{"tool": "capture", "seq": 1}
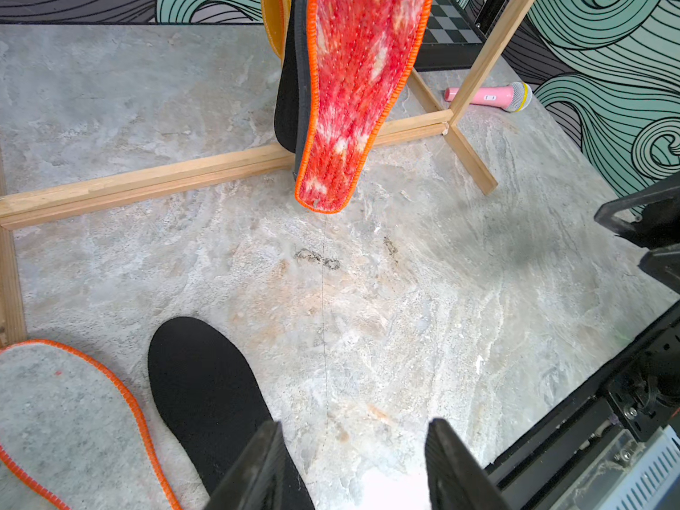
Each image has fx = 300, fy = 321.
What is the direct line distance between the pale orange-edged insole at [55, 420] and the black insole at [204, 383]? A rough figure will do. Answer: approximately 112 millimeters
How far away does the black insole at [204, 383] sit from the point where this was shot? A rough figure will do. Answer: approximately 282 millimeters
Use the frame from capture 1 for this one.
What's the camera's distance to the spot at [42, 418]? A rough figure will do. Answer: approximately 250 millimeters
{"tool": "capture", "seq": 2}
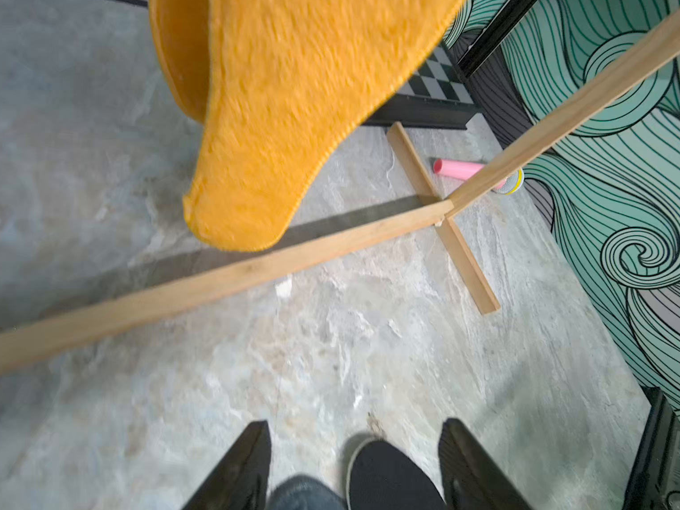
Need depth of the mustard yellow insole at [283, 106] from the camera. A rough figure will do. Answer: approximately 127 millimeters
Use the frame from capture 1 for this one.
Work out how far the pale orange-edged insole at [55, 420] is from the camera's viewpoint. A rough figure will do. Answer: approximately 251 millimeters
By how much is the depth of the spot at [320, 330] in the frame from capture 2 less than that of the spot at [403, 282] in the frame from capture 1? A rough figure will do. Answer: 112 millimeters
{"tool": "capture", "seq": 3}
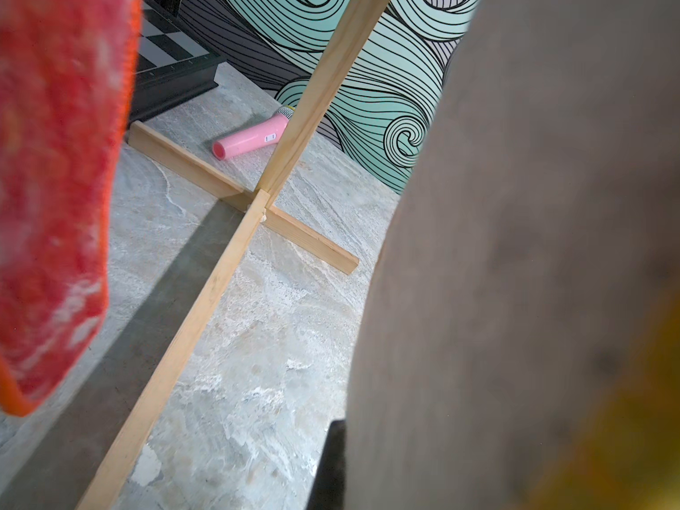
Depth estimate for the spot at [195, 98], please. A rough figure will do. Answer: approximately 429 millimeters
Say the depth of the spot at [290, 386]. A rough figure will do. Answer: approximately 254 millimeters
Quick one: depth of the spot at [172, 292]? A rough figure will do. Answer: approximately 248 millimeters
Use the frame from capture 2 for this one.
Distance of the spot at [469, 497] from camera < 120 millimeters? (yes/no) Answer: yes
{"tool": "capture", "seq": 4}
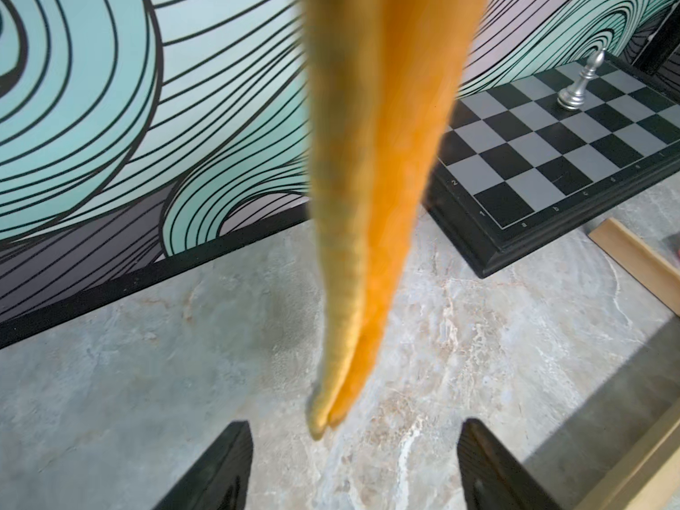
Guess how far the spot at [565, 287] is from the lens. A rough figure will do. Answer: approximately 266 millimeters
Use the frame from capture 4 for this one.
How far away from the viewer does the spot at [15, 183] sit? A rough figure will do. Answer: approximately 218 millimeters
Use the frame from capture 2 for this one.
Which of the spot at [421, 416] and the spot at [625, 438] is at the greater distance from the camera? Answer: the spot at [625, 438]
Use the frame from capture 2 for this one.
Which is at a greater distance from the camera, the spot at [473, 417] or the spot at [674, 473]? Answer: the spot at [674, 473]
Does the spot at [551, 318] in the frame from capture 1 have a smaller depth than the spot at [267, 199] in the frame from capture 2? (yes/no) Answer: no
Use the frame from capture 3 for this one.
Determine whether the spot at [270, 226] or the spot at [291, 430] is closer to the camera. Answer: the spot at [291, 430]
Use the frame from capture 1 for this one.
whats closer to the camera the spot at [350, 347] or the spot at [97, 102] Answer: the spot at [350, 347]
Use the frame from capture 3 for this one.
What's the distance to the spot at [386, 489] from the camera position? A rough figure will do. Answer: approximately 65 millimeters
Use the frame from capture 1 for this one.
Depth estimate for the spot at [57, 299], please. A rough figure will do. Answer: approximately 291 millimeters
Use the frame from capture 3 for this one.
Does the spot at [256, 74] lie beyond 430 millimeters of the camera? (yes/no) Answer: yes
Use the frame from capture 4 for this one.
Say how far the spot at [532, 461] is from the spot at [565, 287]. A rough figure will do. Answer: approximately 147 millimeters
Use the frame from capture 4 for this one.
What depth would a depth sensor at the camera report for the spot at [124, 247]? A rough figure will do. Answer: approximately 284 millimeters
